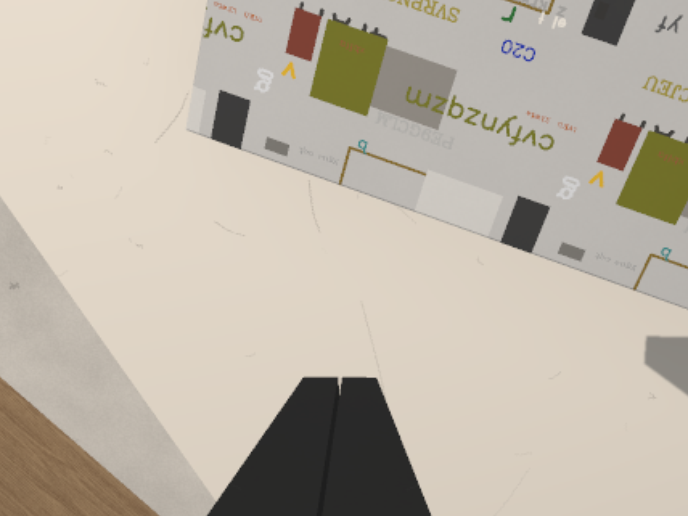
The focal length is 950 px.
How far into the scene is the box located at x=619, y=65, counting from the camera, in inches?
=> 7.3 inches.
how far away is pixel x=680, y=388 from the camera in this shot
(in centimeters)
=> 23.9 centimeters.
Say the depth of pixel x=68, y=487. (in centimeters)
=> The camera is 123.6 centimeters from pixel x=68, y=487.
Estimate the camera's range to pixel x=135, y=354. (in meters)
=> Roughly 0.282 meters from the viewpoint.
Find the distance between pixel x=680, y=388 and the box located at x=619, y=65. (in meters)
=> It comes to 0.094 meters.
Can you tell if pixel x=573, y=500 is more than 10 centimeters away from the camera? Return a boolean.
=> True
